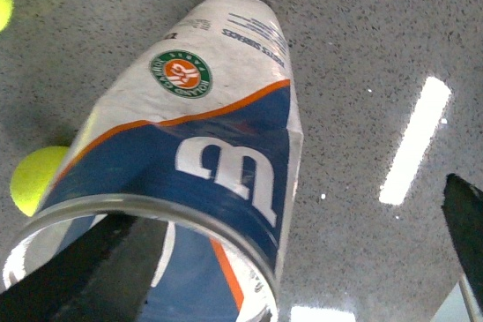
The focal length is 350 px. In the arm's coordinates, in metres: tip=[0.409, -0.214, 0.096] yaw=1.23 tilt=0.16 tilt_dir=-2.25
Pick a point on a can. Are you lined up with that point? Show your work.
Can: pixel (197, 190)
Where the gripper would land: (319, 33)
Offset right in the picture ≈ -0.025 m
Offset up in the picture ≈ 0.009 m, after correcting for the viewing angle (in raw pixels, the point is below the landing spot)
Picture right, in the arm's axes = (cos(yaw), sin(yaw)) = (cos(1.23), sin(1.23)) = (0.334, 0.942)
Picture up, in the arm's axes = (-sin(yaw), cos(yaw)) = (-0.942, 0.334)
Move = offset right × picture right + offset up × picture up = -0.025 × (0.334, 0.942) + 0.009 × (-0.942, 0.334) = (-0.017, -0.021) m
Target = tip + move = (0.409, -0.214) + (-0.017, -0.021) = (0.392, -0.235) m
Length of the move = √((-0.017)² + (-0.021)²) = 0.027 m
Lined up (within 0.02 m)? 0.027 ≥ 0.02, so no
